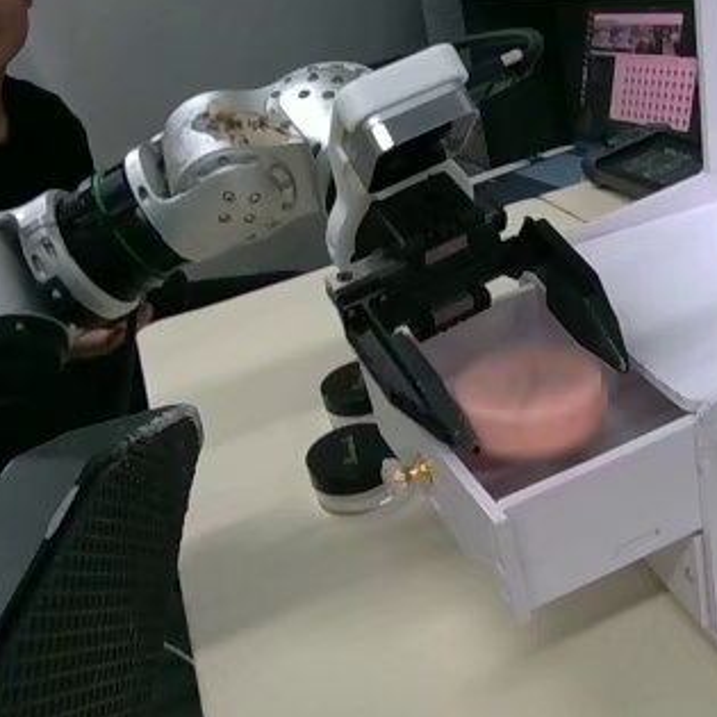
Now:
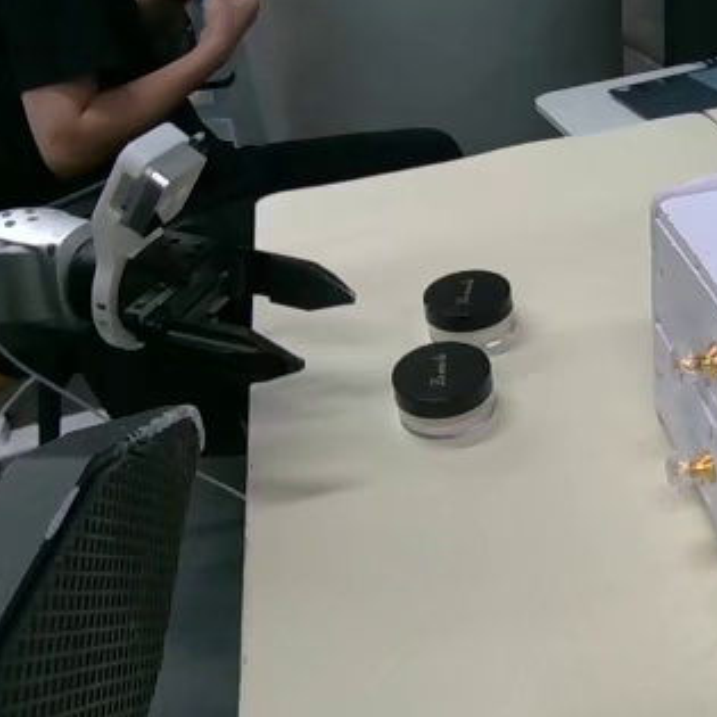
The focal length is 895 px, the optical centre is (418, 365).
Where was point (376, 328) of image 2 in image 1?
[279, 427]
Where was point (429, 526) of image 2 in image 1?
[368, 592]
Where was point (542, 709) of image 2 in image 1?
out of view
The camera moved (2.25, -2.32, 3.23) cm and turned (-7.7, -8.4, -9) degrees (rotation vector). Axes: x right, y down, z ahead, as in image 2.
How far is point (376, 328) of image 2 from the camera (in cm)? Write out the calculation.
In image 1: (279, 427)
Lens distortion: small
Corrected for the turn = (279, 427) rotated by (7.7, 8.4, 9) degrees = (412, 295)
Parallax in x = 412 - 376 = 36 px
Pixels from centre = 412 - 418 = -6 px
Depth = (focal length * move right - pixels from centre * move ahead) / parallax = (895 * 2.25 - (-6) * 3.23) / 36 = (2013.75 - (-19.38)) / 36 = 2033.13 / 36 = 56.5 cm
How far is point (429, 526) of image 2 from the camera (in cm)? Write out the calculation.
In image 1: (368, 592)
Lens distortion: small
Corrected for the turn = (368, 592) rotated by (7.7, 8.4, 9) degrees = (474, 468)
Parallax in y = 468 - 526 = -58 px
Pixels from centre = 468 - 365 = 103 px
Depth = (focal length * move down - pixels from centre * move ahead) / parallax = (895 * (-2.32) - 103 * 3.23) / (-58) = (-2076.4 - 332.69) / (-58) = -2409.09 / (-58) = 41.5 cm
